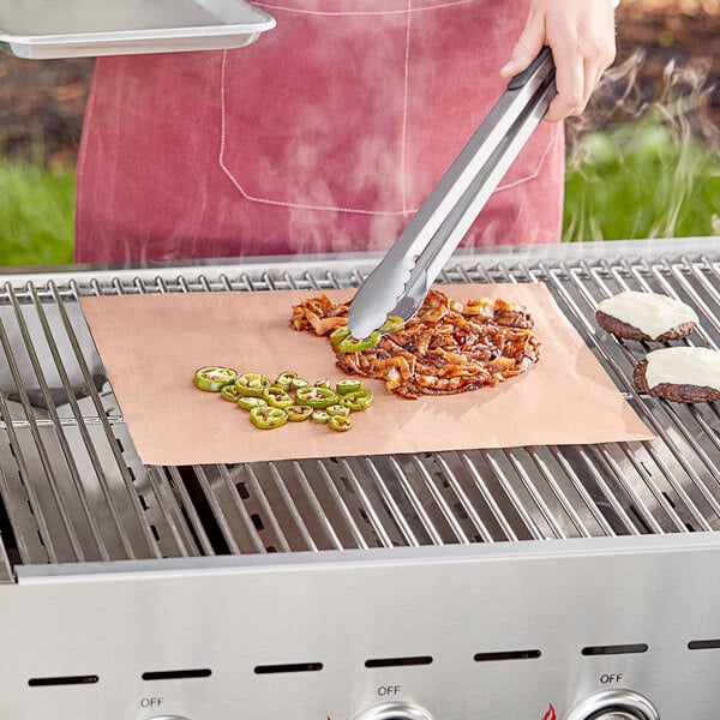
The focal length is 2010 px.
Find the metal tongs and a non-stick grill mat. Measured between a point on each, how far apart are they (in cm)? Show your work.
Metal tongs: pixel (454, 203), depth ≈ 152.0 cm
Non-stick grill mat: pixel (379, 427), depth ≈ 151.0 cm
Gap across the image ≈ 17.9 cm
Depth gap = 152.0 − 151.0 = 1.0 cm
Total distance = √(gap across the image² + depth gap²) = √(17.9² + 1.0²) = 17.9 cm
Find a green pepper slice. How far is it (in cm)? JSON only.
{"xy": [214, 378], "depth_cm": 155.6}
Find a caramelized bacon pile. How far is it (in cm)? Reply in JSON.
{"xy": [435, 343], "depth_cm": 163.0}
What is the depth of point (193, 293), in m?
1.70
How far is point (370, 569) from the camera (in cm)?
129.4
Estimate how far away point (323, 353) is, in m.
1.62
